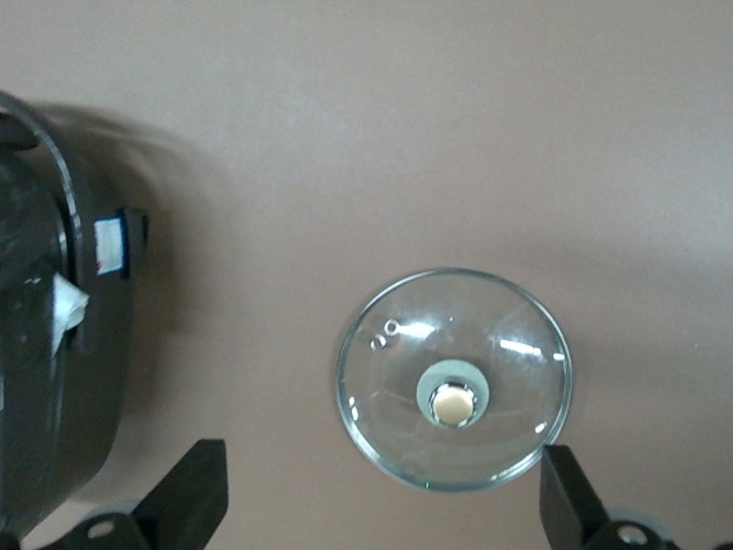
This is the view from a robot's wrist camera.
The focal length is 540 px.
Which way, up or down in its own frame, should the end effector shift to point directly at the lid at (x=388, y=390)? Down.
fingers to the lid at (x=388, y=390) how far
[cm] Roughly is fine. ~40 centimeters.
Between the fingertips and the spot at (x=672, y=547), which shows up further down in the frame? The spot at (x=672, y=547).
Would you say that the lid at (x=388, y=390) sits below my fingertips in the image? No.
